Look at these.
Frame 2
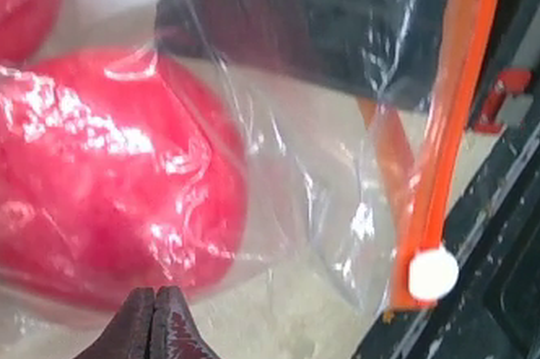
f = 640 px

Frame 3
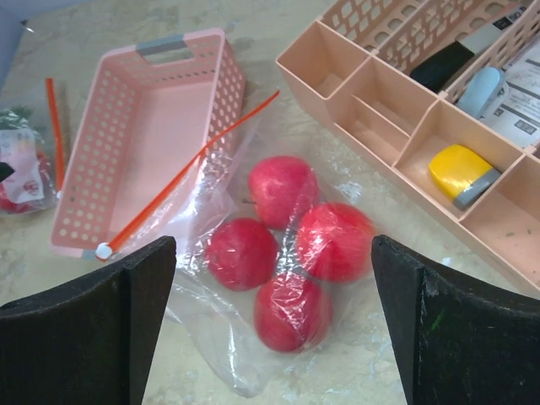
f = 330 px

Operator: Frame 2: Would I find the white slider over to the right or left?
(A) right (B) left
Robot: (A) right
